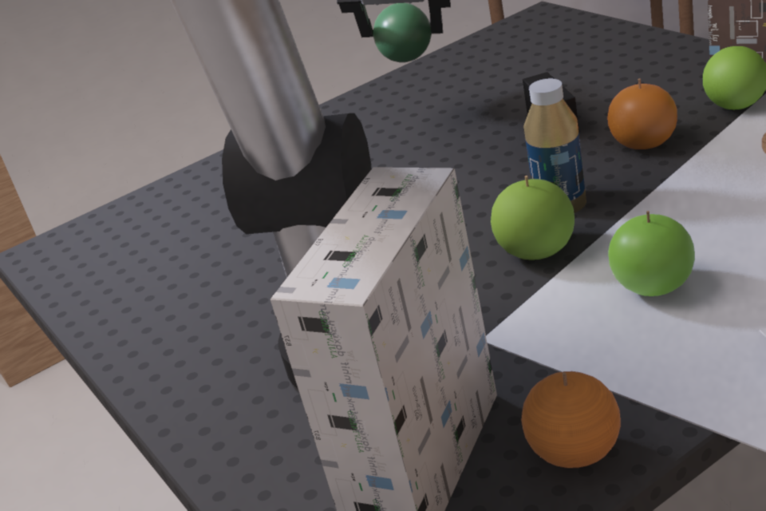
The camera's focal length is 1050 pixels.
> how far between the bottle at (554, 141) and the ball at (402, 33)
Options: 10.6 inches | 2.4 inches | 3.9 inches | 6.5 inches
10.6 inches
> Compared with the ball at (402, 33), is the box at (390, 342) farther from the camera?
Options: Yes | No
No
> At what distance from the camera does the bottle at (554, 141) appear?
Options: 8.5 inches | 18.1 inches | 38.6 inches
38.6 inches
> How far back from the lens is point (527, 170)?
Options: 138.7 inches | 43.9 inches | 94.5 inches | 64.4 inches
43.9 inches
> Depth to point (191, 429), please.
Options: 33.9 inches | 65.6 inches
33.9 inches
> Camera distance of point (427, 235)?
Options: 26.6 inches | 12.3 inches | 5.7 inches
26.6 inches
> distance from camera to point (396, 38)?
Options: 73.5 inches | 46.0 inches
46.0 inches
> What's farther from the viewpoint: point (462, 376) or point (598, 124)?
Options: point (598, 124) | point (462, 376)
point (598, 124)
